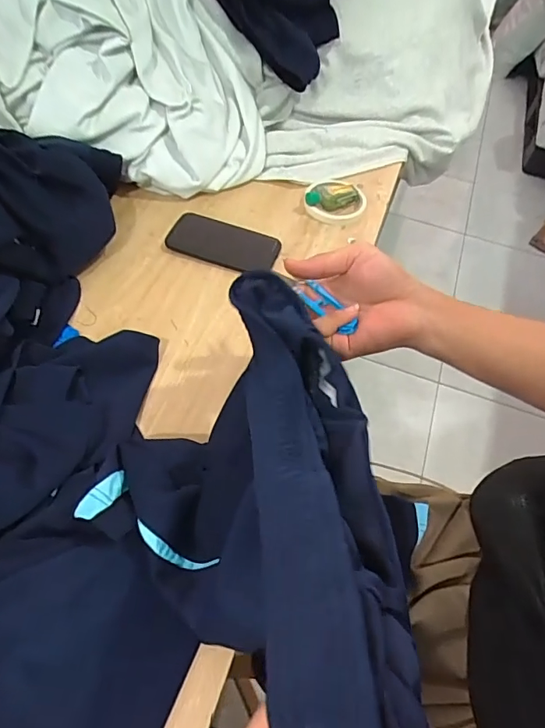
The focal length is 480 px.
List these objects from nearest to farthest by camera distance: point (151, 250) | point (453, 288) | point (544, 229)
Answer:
point (151, 250)
point (453, 288)
point (544, 229)

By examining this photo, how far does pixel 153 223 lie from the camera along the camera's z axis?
2.297ft

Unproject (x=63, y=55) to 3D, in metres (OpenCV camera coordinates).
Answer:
(-0.297, -0.438, 0.675)

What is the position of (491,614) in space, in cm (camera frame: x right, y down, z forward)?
(16.9, 19.3, 36.8)

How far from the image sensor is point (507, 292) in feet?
6.29

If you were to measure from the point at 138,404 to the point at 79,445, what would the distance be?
0.267ft

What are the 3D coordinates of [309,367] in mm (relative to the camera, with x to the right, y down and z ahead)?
(30, 3, 377)

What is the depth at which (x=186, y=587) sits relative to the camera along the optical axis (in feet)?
1.27

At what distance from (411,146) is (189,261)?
0.49m

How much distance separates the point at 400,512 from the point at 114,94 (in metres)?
0.68

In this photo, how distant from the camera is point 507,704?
33.2 cm

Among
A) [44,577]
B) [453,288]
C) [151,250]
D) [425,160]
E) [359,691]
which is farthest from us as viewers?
[453,288]

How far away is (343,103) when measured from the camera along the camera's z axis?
0.85 m

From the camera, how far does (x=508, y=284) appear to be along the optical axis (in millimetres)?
1926

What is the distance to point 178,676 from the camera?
375 millimetres

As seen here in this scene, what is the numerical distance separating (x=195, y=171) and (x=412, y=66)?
0.46 metres

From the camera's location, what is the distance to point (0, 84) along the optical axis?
66.2cm

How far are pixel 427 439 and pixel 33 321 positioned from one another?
122.5 centimetres

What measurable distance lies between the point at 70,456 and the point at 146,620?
162mm

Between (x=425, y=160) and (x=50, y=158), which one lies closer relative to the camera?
(x=50, y=158)

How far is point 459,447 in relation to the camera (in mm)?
1484

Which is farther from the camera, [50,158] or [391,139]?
[391,139]

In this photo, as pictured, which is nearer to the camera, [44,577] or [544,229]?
[44,577]
